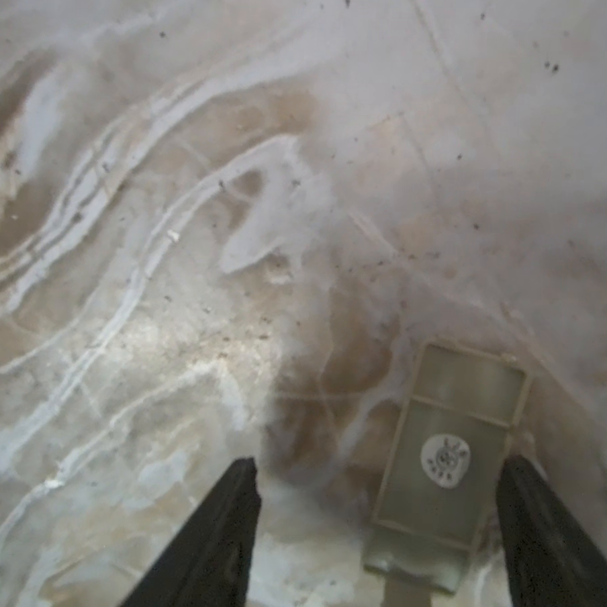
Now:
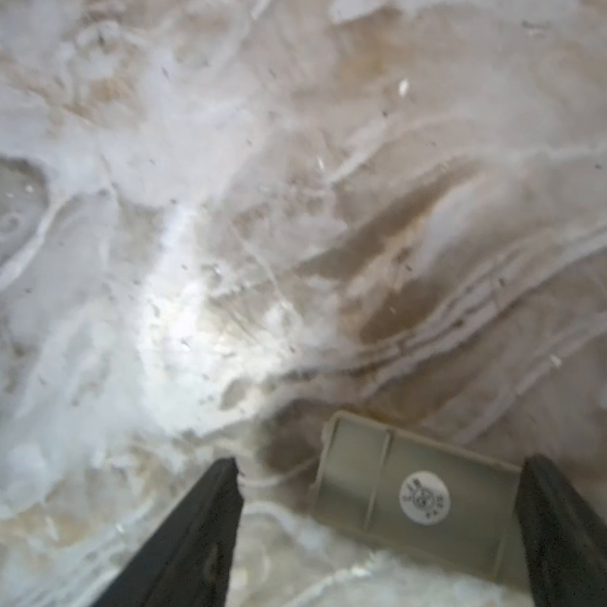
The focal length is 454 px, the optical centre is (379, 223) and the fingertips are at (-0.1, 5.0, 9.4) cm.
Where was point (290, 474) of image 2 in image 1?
out of view
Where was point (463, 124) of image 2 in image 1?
[30, 15]
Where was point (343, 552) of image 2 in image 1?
[33, 467]
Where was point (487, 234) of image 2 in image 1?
[79, 122]
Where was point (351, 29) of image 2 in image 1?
out of view
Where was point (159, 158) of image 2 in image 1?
out of view
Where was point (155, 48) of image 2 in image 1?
out of view
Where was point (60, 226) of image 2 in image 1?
out of view
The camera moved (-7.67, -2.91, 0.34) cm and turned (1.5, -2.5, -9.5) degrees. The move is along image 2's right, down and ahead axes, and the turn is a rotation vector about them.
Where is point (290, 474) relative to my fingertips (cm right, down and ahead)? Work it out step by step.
In image 1: out of view, so can't triangulate
Estimated depth ≈ 10.6 cm
Right of the camera ≈ -2.1 cm
Down from the camera ≈ 5.5 cm
Offset = (right, down, depth) − fingertips = (-2.1, 5.5, 10.6) − (-0.1, 5.0, 9.4) = (-2.0, 0.5, 1.2) cm
Between the fingers? maybe
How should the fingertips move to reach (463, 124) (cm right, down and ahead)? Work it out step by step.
In image 1: (30, 15)
Lens distortion: small
Without the rotation = (30, 15) rotated by (-1.5, 2.5, 9.5) degrees = (101, -15)
Parallax in x = 101 − 463 = -362 px
Pixels from centre = 101 − 379 = -278 px
Depth = (focal length × move right − pixels from centre × move ahead) / parallax = (454 × (-7.67) − (-278) × 0.34) / (-362) = (-3482.18 − (-94.52)) / (-362) = -3387.66 / (-362) = 9.4 cm
Right of the camera = (x − centre x) × depth / focal length = (463 − 379) × 9.4 / 454 = 1.7 cm
Down from the camera = (y − centre y) × depth / focal length = (124 − 223) × 9.4 / 454 = -2.0 cm
Offset = (right, down, depth) − fingertips = (1.7, -2.0, 9.4) − (-0.1, 5.0, 9.4) = (1.8, -7.0, 0.0) cm
Between the fingers? no
